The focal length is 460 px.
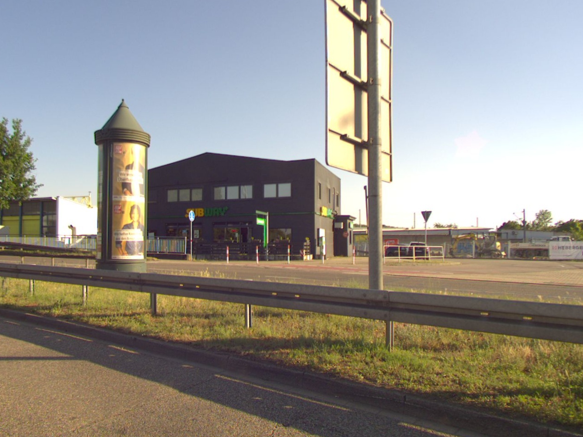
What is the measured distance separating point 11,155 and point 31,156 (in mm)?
1422

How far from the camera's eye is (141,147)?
1361 centimetres

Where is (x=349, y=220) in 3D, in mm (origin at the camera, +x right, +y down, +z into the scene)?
(5057, 146, 41391)

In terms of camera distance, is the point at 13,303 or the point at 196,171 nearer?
the point at 13,303

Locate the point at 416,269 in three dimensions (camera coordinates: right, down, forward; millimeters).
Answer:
(6519, 2637, 25128)

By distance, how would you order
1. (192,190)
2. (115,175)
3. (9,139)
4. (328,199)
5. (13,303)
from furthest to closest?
(328,199) → (192,190) → (9,139) → (115,175) → (13,303)

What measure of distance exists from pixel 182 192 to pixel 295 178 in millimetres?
9955

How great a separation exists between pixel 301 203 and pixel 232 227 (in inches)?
248

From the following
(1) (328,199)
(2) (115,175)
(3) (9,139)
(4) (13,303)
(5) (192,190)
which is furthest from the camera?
(1) (328,199)

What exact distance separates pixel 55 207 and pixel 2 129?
1862cm

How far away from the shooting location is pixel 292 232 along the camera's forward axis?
114 ft

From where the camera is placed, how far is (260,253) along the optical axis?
106ft

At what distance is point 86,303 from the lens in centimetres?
820

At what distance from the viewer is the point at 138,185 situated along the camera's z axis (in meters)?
13.4

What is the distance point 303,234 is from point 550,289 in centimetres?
2137

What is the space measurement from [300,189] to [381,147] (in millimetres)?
27059

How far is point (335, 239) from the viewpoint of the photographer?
41618 mm

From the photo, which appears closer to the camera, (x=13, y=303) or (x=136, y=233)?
(x=13, y=303)

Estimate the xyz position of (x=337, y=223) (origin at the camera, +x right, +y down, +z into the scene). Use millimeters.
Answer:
(4035, 403, 41679)

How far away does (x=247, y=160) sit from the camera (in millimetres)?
36277

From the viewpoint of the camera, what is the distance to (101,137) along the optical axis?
1297 cm

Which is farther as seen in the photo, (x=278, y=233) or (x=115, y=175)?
(x=278, y=233)

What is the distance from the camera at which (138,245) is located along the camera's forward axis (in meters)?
13.2
